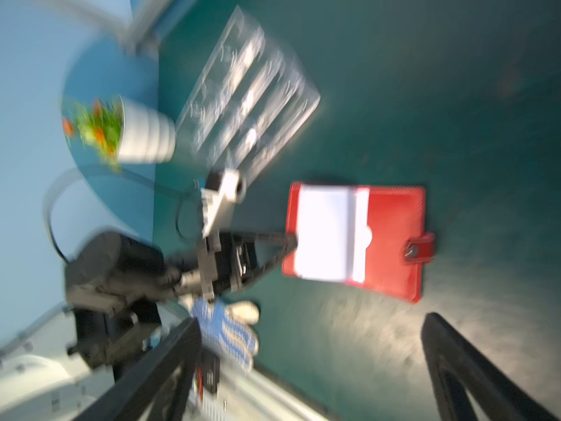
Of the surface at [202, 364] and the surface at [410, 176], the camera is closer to the surface at [410, 176].
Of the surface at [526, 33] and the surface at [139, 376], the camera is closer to the surface at [139, 376].
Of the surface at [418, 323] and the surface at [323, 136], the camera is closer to the surface at [418, 323].
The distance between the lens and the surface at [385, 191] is 9.5 inches.
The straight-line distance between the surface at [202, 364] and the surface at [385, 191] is 18.2 inches.
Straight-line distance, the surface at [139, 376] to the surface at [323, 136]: 11.1 inches.
